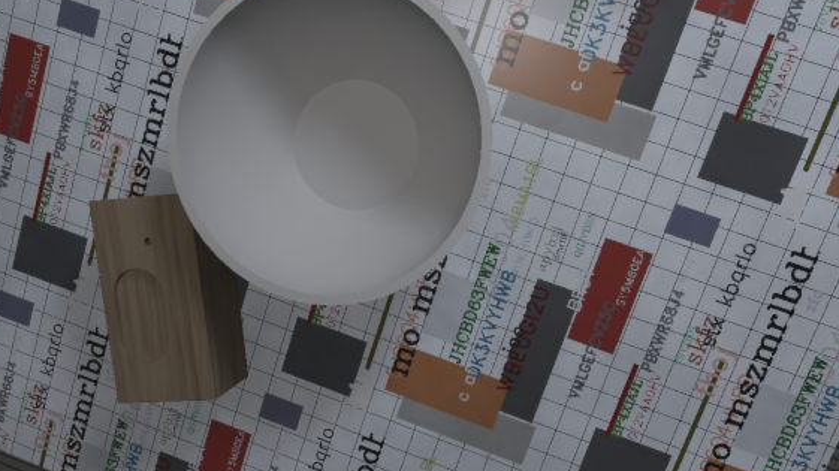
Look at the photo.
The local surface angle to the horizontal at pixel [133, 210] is 0 degrees.
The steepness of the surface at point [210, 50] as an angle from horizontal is 77 degrees.
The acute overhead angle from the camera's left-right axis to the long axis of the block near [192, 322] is 85 degrees.
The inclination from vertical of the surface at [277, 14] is 27 degrees.
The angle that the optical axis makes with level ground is 79 degrees.
